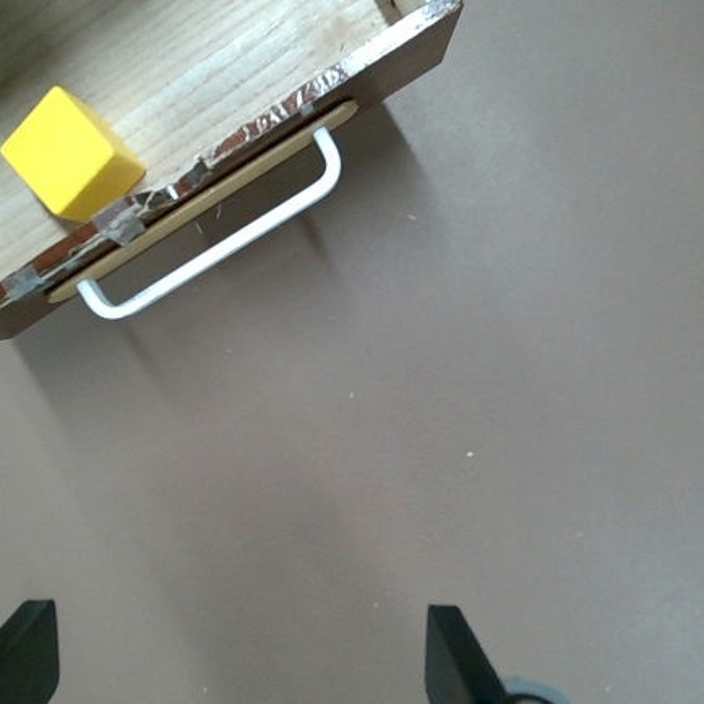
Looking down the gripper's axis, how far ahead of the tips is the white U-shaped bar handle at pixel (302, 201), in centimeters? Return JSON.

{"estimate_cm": 19.7}

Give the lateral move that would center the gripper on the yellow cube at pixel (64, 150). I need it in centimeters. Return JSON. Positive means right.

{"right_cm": -10.9}

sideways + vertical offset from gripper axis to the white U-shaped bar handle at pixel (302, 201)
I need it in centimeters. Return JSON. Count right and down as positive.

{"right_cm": 2.0, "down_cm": -14.2}

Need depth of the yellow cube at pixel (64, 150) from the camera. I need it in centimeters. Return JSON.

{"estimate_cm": 33.7}

